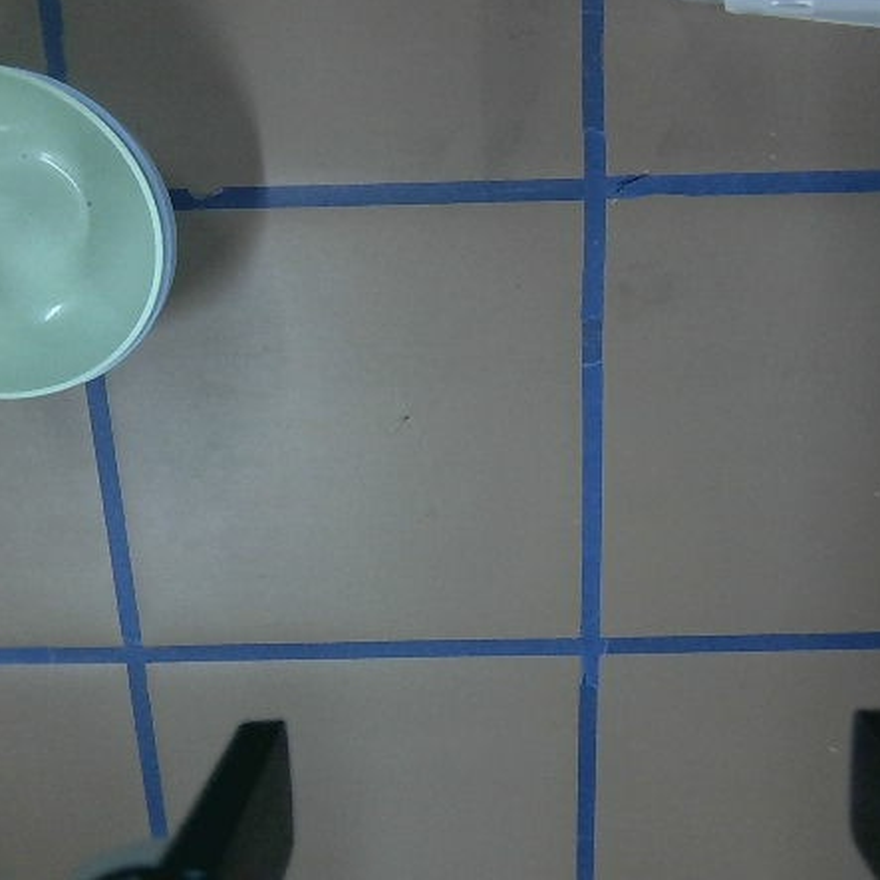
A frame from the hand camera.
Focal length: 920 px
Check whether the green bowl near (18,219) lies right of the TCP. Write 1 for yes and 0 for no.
0

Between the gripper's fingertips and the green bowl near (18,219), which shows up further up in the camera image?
the green bowl near (18,219)

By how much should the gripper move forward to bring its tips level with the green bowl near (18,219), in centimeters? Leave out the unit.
28.5

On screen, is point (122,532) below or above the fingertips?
above

